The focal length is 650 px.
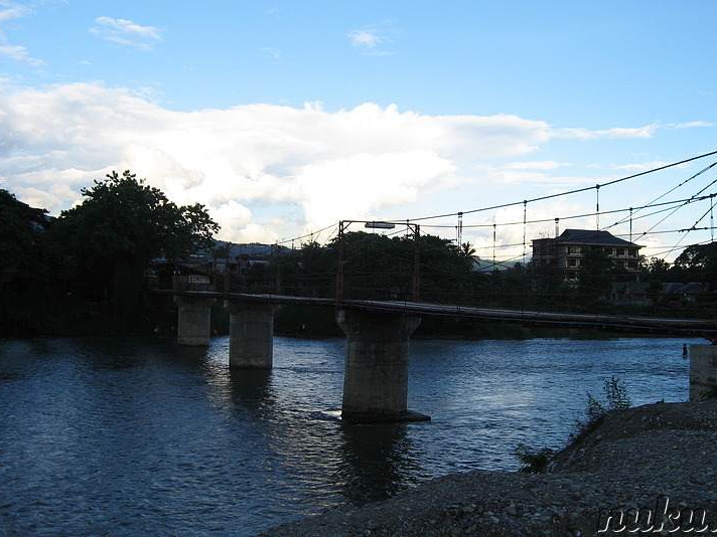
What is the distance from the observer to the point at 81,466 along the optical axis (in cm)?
2540

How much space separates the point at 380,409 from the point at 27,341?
51.0m

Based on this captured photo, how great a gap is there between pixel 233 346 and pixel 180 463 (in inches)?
1220

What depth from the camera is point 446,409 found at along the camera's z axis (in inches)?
1479

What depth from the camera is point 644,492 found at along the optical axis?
13.7 meters

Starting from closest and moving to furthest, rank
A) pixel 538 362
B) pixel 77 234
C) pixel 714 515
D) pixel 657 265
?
pixel 714 515
pixel 657 265
pixel 538 362
pixel 77 234

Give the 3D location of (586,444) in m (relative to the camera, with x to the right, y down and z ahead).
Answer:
(7.53, 5.83, 21.40)

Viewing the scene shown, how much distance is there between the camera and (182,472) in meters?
24.6

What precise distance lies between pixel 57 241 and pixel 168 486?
64.7 m

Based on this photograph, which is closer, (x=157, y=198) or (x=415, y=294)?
(x=415, y=294)

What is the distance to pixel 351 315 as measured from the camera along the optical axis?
35396 mm

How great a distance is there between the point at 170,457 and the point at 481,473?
14370mm

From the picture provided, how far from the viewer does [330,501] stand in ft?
69.6

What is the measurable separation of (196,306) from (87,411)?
129 ft

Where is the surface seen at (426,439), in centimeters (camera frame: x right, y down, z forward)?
(311, 786, 2986)

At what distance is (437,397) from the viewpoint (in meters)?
41.8

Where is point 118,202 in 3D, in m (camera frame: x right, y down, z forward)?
(-27.57, -7.57, 75.94)

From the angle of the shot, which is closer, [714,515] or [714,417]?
[714,515]

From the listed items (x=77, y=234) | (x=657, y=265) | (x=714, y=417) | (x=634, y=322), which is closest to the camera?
(x=714, y=417)

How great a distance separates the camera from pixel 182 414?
35.8 m

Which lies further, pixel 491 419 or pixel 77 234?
pixel 77 234

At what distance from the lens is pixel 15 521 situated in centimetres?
1955

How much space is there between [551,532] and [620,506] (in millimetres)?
1696
